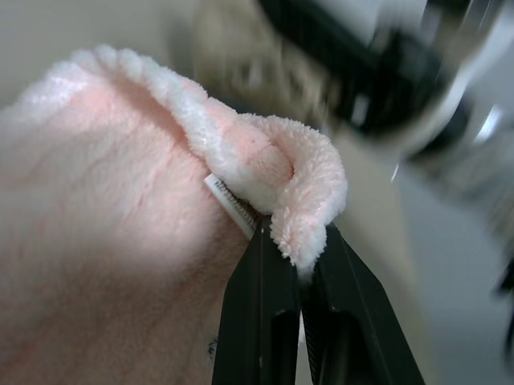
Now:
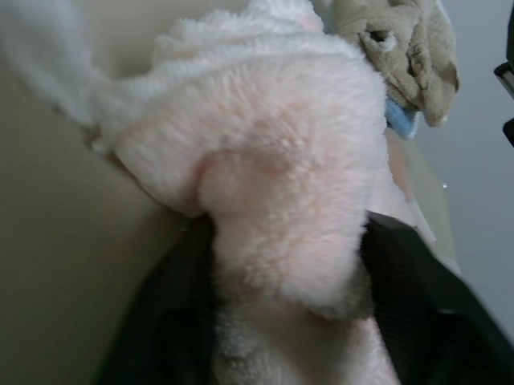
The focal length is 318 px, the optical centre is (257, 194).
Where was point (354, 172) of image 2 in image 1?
moved
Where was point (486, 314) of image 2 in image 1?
on the gripper
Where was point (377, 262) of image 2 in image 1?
on the gripper
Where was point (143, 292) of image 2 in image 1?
on the gripper
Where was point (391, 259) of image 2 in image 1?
on the gripper
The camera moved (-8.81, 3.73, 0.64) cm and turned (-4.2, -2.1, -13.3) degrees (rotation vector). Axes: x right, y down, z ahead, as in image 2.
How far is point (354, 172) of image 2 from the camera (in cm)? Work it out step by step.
Same point in image 1: it moved, so can't triangulate
Depth by eye ≈ 7.4 cm
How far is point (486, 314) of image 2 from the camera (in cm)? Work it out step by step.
Same point in image 1: it moves with the camera, so can't triangulate
Depth by eye ≈ 6.2 cm
